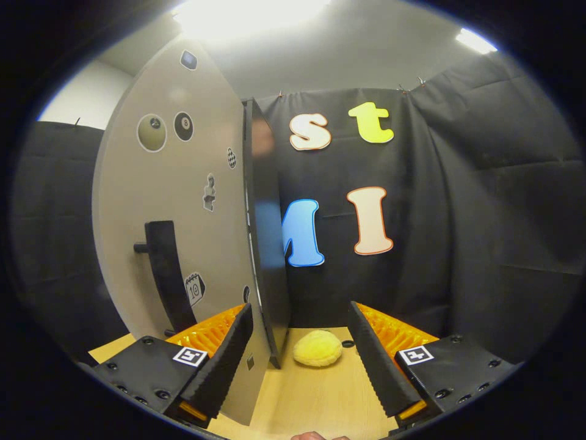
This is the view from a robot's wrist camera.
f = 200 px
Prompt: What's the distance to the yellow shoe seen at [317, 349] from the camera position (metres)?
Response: That's 0.497 m.

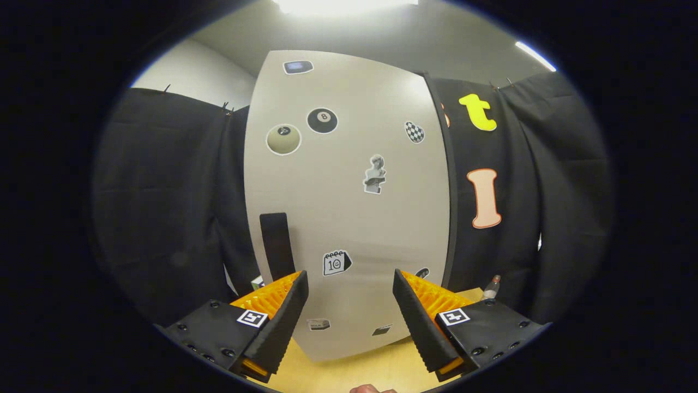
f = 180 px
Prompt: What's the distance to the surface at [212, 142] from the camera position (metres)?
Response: That's 0.601 m.

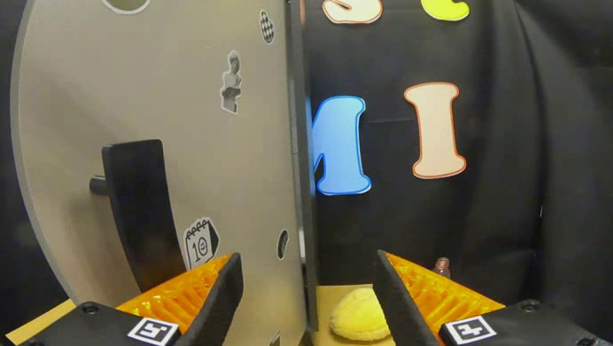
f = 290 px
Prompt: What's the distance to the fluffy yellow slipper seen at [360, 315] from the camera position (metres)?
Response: That's 0.568 m.

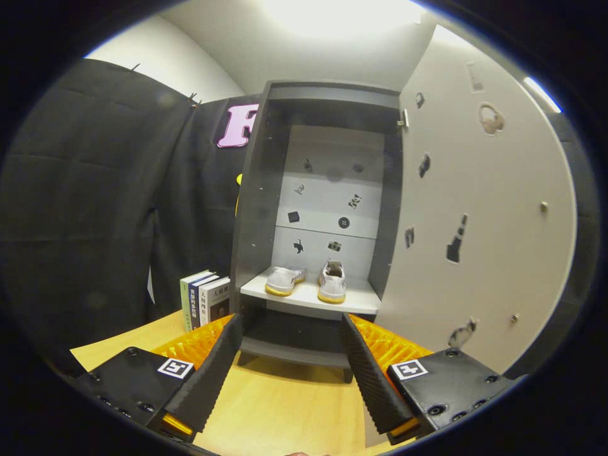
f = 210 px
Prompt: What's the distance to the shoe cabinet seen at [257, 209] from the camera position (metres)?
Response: That's 0.511 m.

